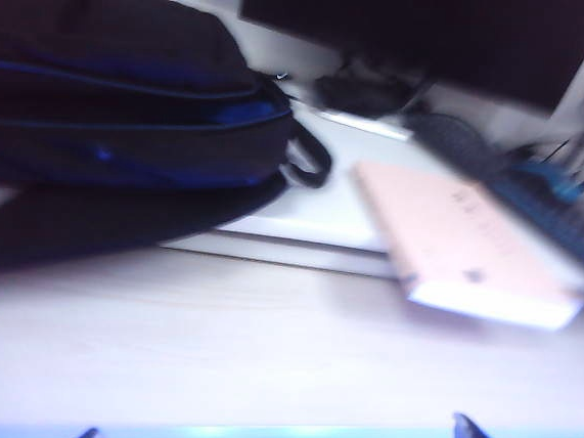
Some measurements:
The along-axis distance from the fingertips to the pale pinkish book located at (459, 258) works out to 28.4 cm.
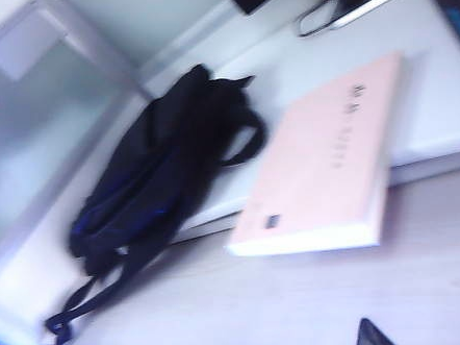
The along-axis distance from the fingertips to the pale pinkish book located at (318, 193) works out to 27.3 cm.
